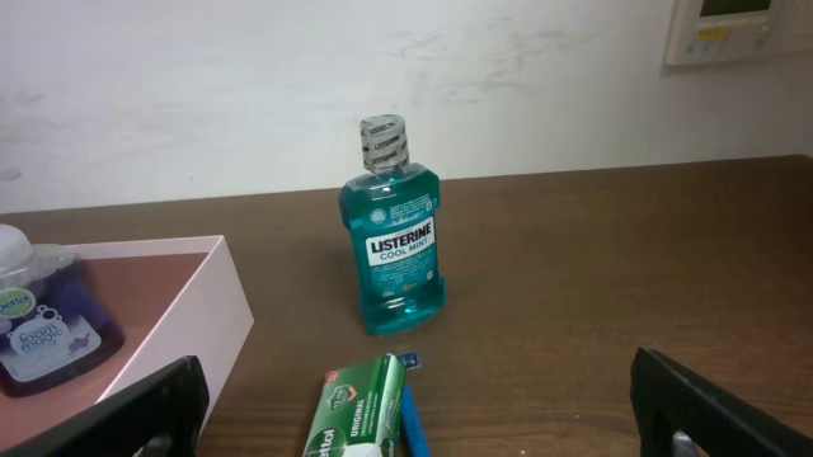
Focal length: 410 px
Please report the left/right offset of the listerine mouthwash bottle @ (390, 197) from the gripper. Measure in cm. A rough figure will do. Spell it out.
one centimetre to the left

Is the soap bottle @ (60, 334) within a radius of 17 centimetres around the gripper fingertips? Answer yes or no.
no

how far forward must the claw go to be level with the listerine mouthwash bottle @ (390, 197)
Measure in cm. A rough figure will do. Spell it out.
twenty centimetres

